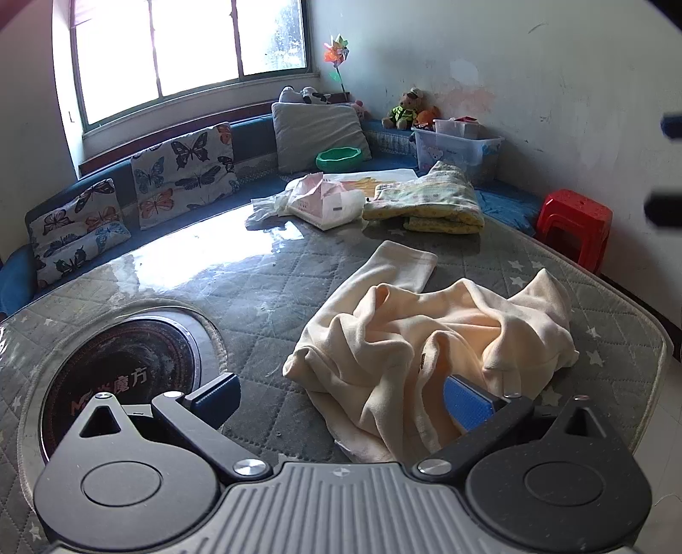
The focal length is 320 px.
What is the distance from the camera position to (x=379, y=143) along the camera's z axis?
185.7 centimetres

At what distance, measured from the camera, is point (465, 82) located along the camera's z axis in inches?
53.60

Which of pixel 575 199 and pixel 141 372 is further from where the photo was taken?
pixel 575 199

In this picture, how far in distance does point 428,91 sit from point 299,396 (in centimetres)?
199.3

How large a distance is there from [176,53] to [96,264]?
192.3cm

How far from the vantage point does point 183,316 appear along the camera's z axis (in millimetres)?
352

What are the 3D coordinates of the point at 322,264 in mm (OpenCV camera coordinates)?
(-26, -46, 412)

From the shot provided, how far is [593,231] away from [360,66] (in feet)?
6.53

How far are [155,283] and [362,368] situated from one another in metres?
0.36

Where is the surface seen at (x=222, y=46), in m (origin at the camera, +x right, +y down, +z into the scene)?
(-1.023, -2.145, 1.893)

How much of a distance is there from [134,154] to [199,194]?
0.48m

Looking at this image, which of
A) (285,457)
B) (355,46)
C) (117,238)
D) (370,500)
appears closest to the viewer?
(370,500)

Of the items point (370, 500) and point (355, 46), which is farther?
point (355, 46)

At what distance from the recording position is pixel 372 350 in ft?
0.66

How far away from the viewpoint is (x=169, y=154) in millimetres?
1427

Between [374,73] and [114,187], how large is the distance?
1880mm

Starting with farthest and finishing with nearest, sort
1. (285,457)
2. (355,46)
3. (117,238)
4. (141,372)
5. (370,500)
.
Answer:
(355,46) → (117,238) → (141,372) → (285,457) → (370,500)

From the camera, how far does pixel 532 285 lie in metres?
0.30

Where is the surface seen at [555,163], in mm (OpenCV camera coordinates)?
(1024, -658, 1169)

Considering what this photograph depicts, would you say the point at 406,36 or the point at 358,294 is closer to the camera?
the point at 358,294

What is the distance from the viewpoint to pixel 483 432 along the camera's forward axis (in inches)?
2.92

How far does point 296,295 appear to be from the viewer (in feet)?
1.20

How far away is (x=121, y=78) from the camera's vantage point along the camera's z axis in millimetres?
1568
